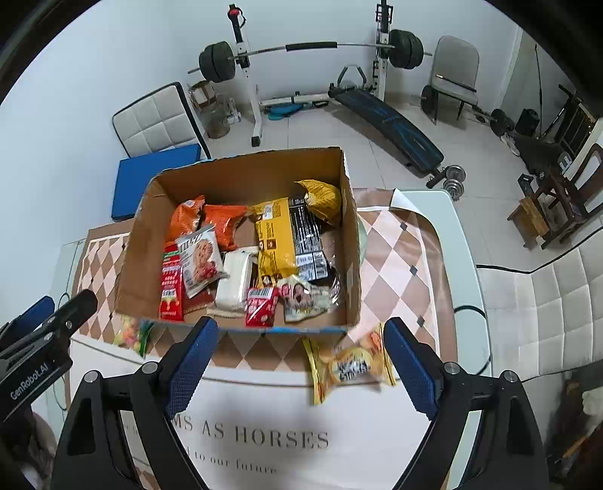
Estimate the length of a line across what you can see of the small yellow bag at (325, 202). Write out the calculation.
Real size ≈ 8.4 cm
Edge pixels: (314, 179), (337, 227)
Apparent size = √((337 − 314)² + (227 − 179)²) = 53 px
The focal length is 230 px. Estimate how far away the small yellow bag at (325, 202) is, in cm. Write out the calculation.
Distance from the camera = focal length × real size ÷ apparent size = 230 × 8.4 ÷ 53 = 36.5 cm
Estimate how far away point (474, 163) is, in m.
1.334
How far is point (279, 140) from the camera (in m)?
1.585
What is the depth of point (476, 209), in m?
1.171
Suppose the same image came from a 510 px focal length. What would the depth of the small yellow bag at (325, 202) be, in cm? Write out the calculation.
Distance from the camera = focal length × real size ÷ apparent size = 510 × 8.4 ÷ 53 = 80.8 cm
